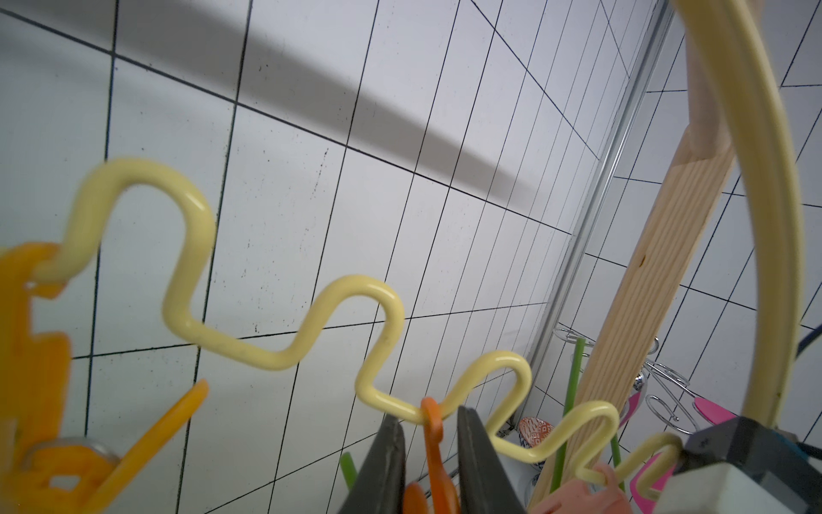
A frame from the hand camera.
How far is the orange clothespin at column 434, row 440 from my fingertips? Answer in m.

0.009 meters.

